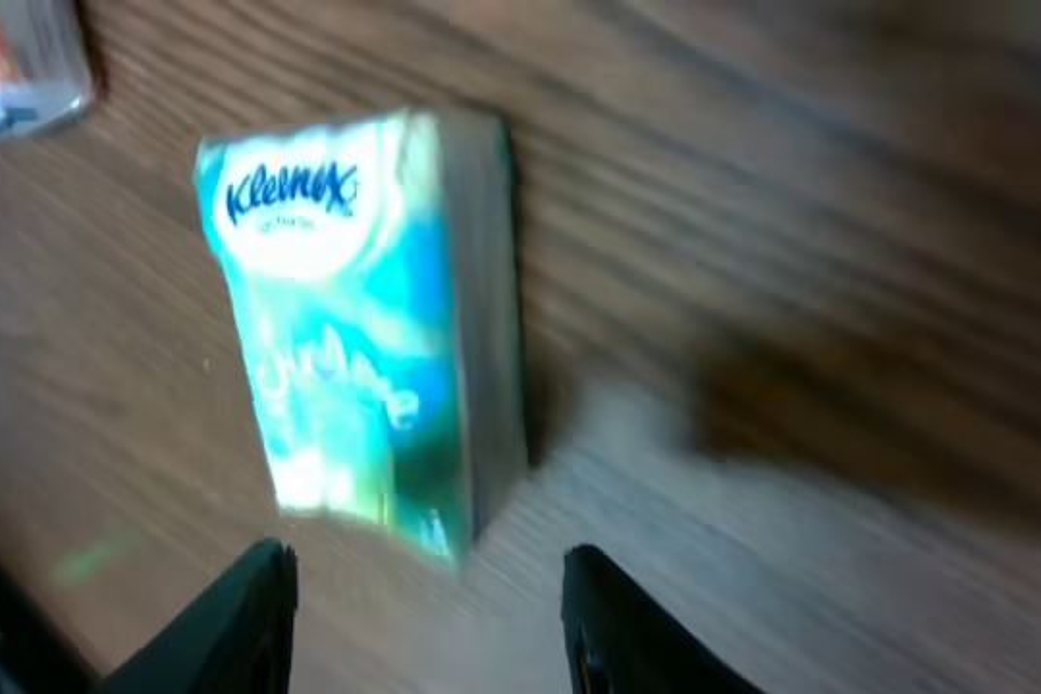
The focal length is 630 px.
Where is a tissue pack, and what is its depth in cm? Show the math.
Position in the image: (357, 209)
Opposite edges: (345, 123), (410, 541)
Apparent span = sqrt((410 - 345)^2 + (541 - 123)^2) = 423 px
Real span: about 6.5 cm
Distance from the camera = focal length * real span / apparent span = 630 * 6.5 / 423 = 9.7 cm
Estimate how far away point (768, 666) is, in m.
0.11
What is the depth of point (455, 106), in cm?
10.9
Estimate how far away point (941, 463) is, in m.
0.09
